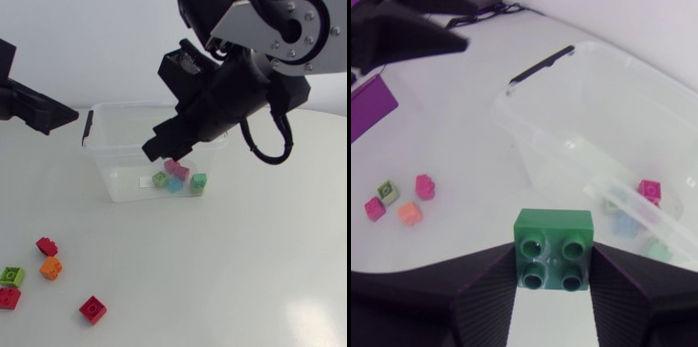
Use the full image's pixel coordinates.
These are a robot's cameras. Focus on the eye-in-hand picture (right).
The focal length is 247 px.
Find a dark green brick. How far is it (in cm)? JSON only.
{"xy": [553, 249], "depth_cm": 9.6}
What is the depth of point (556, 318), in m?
0.292
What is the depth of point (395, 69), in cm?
56.5
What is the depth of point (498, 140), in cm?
43.1
